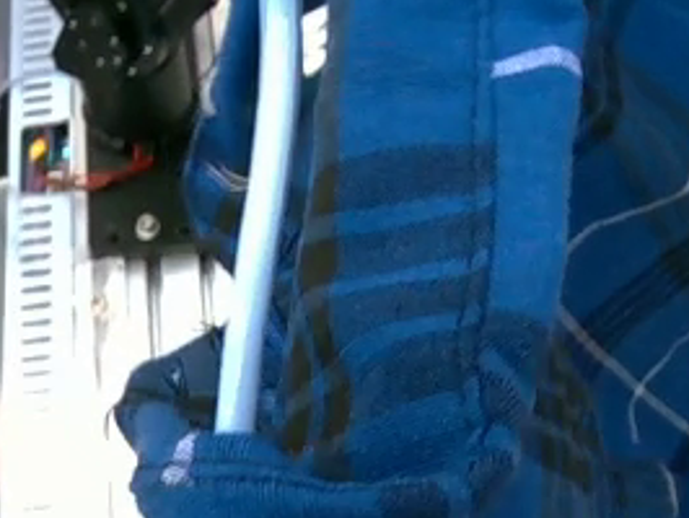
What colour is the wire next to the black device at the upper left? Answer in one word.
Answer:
Red
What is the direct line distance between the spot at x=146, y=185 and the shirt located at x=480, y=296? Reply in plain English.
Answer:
Looks like 478mm.
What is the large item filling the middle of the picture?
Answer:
It is a piece of blue fabric with darker stripes.
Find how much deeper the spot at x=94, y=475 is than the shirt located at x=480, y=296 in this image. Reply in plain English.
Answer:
369mm, approximately.
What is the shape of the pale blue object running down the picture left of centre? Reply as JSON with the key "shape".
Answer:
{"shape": "long, thin, slightly curved rod"}
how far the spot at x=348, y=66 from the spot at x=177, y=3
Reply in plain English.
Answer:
Just about 395mm.
